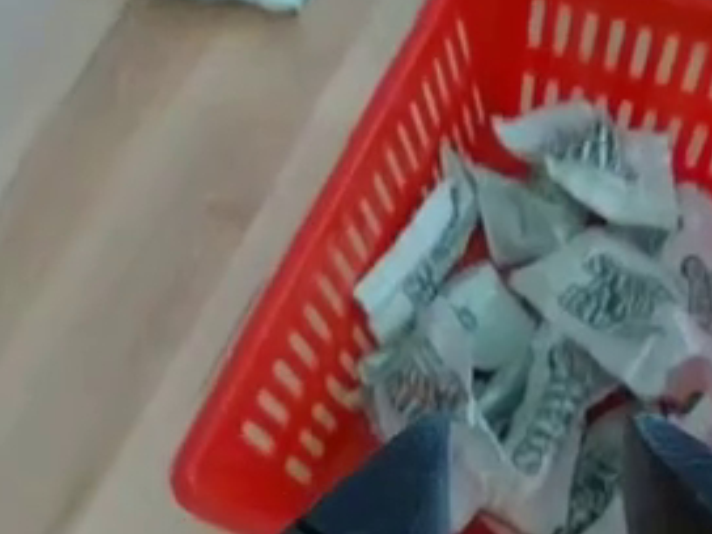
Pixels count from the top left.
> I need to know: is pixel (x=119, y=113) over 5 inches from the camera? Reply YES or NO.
YES
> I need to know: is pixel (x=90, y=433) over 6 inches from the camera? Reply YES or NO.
YES
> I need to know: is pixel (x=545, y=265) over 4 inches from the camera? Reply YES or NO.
YES
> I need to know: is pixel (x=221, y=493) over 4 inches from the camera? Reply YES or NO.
YES
